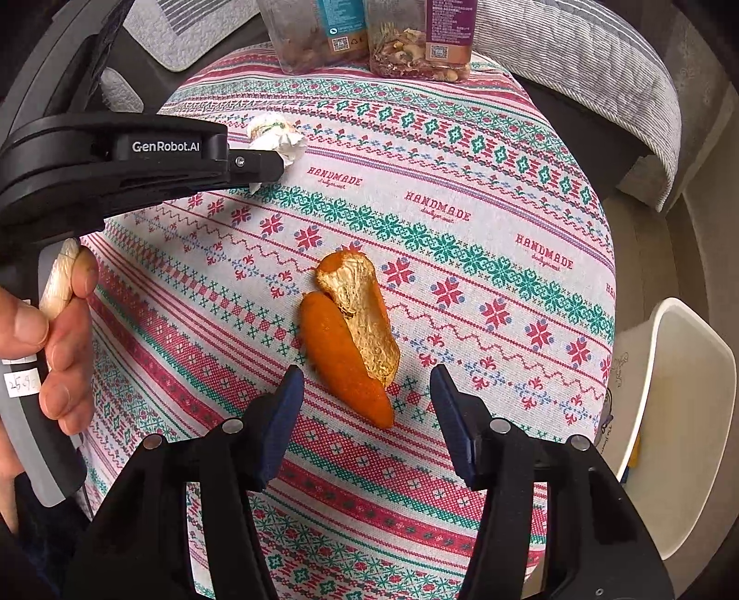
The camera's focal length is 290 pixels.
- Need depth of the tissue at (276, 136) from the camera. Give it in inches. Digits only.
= 5.5
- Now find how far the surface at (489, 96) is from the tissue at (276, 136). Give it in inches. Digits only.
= 6.9
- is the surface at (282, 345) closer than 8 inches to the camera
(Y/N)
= Y
